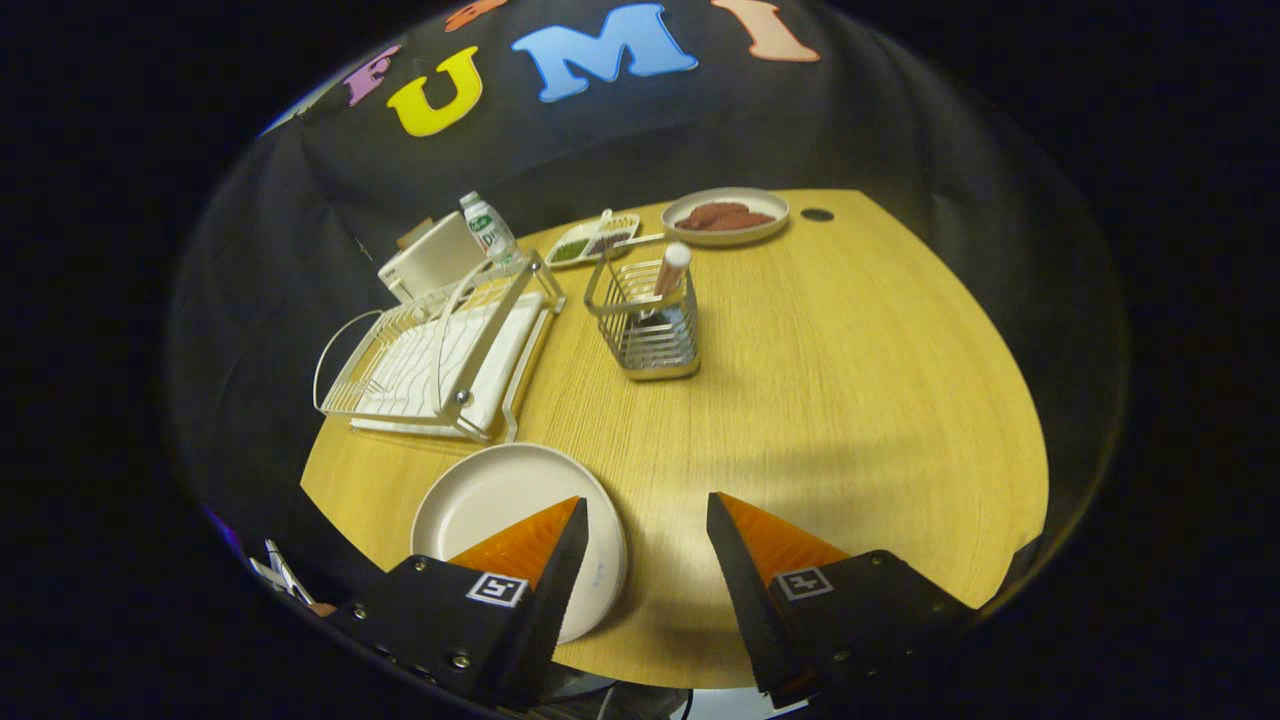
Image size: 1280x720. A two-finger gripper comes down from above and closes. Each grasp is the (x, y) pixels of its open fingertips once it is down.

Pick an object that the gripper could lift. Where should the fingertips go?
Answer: [[584, 322], [700, 300]]

